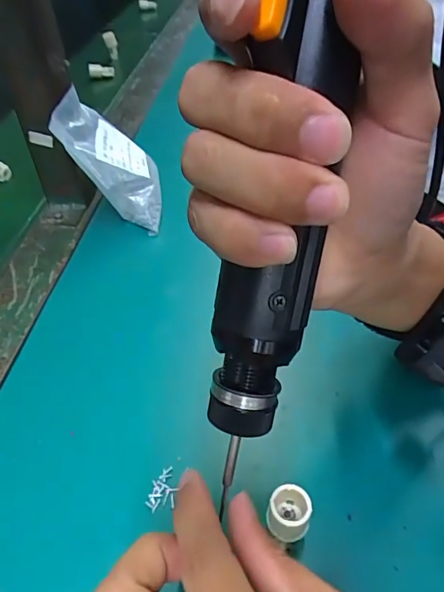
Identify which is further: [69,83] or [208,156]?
[69,83]

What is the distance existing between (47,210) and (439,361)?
37.4cm

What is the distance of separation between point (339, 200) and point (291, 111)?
0.028m

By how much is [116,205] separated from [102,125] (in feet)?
0.262

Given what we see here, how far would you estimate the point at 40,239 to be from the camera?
0.413 m

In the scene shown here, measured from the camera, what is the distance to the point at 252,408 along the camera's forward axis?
15.8 centimetres

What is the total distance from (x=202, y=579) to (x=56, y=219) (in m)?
0.365

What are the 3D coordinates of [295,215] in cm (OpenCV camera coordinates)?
(2.1, -2.3, 13.1)

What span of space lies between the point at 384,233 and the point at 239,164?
0.206 feet

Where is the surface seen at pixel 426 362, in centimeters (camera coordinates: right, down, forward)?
(9.6, 3.1, 21.3)

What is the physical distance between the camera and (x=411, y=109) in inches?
5.34

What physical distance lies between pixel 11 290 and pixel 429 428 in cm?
32.0

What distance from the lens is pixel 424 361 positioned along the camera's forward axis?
0.700 feet

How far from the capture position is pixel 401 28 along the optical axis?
11.8cm

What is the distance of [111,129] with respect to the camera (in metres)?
0.433

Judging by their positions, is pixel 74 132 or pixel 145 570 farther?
pixel 74 132

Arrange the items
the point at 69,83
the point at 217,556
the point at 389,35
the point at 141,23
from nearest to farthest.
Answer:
the point at 389,35, the point at 217,556, the point at 69,83, the point at 141,23

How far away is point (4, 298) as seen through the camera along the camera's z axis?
35.9 centimetres

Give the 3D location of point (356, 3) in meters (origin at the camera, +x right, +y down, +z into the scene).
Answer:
(0.033, -0.073, 0.113)

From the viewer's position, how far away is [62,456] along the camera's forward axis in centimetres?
27.4

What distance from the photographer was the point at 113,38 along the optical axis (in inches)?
31.92

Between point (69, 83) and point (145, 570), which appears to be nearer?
point (145, 570)

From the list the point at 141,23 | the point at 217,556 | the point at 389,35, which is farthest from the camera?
the point at 141,23
